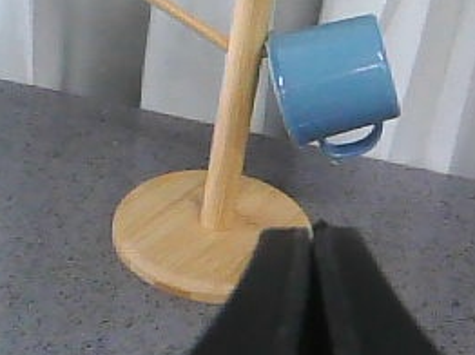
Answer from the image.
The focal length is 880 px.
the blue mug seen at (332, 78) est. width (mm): 66
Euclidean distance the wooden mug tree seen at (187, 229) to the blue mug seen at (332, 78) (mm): 143
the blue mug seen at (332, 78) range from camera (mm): 509
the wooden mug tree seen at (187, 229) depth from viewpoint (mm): 564
